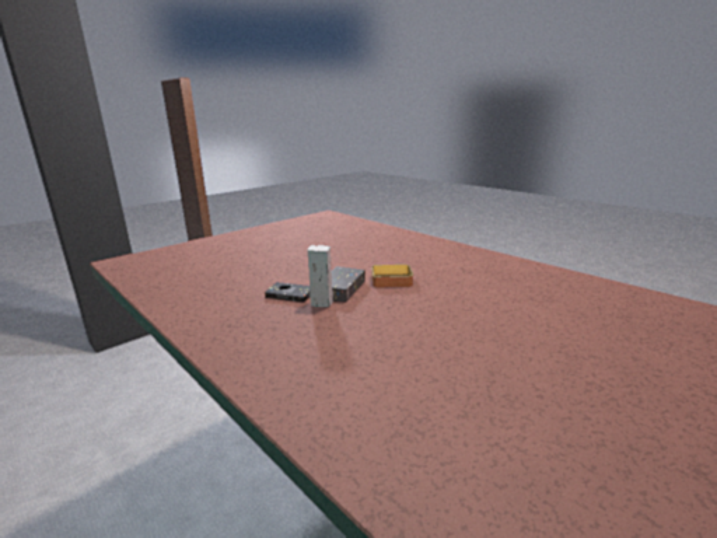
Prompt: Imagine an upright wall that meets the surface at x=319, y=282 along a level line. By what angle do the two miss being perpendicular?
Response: Around 90°

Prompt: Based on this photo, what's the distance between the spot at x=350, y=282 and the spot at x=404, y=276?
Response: Around 10 centimeters

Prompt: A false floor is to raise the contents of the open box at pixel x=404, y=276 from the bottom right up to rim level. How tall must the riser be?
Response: Around 2 centimeters

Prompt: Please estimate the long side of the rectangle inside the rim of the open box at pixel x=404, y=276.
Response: Around 7 centimeters

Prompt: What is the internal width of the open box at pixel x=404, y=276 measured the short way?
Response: Around 5 centimeters

